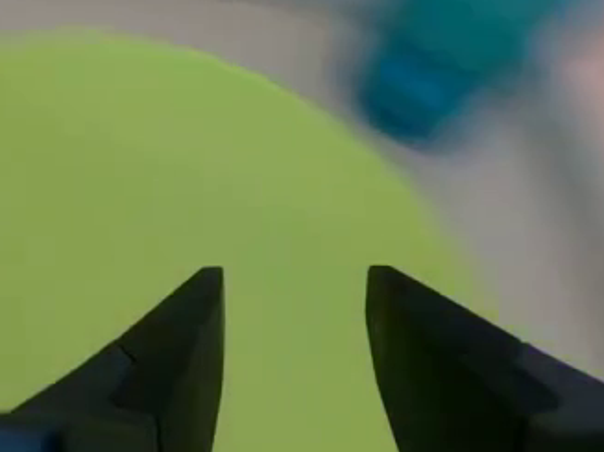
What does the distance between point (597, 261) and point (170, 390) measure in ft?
0.784

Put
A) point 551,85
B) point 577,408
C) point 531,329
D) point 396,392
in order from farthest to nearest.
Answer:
point 551,85, point 531,329, point 396,392, point 577,408

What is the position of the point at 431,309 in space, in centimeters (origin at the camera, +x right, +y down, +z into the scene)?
(1.8, 1.2, 8.7)

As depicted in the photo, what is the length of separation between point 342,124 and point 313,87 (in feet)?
0.073

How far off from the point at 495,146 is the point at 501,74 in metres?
0.056

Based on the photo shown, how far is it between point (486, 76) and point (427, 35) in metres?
0.027

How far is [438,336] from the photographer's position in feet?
0.258

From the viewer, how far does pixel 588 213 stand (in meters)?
0.272

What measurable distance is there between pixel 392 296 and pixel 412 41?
0.507 feet

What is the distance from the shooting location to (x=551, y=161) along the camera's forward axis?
0.281 m

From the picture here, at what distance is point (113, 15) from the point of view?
0.238 meters

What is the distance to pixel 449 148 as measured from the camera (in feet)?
0.858

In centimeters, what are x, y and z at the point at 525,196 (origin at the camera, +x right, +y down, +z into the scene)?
(9.4, -1.3, 26.3)

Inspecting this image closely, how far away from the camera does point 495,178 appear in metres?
0.261

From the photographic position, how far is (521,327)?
226 millimetres

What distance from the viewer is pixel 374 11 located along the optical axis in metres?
0.294

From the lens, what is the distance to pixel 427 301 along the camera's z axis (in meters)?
0.091

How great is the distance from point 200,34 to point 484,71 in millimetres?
117

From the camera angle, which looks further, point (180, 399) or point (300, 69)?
point (300, 69)

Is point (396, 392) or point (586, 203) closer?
point (396, 392)

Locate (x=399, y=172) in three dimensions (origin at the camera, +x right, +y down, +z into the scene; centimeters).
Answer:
(3.9, -2.2, 24.5)

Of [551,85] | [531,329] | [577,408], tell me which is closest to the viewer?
[577,408]

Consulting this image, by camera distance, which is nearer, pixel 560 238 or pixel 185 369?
pixel 185 369
